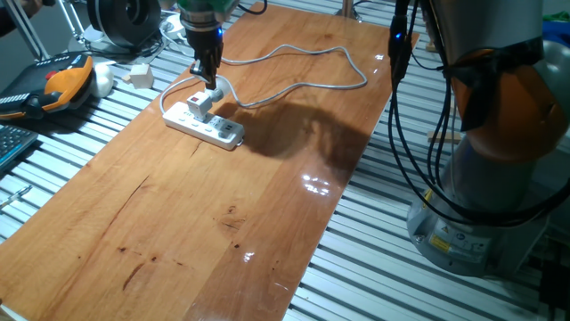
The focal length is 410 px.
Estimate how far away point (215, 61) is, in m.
0.93
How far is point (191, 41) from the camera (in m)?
0.85
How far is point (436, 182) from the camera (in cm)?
72.1
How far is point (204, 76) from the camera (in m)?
0.90
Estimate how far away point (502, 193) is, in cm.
65.1
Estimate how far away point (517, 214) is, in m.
0.67
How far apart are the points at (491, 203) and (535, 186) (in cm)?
7.9
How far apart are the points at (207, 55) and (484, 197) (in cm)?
60.8
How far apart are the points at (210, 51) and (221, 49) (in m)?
0.06
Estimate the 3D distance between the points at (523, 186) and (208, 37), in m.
0.64
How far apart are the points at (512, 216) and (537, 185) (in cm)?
6.2
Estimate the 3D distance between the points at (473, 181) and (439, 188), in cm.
6.2
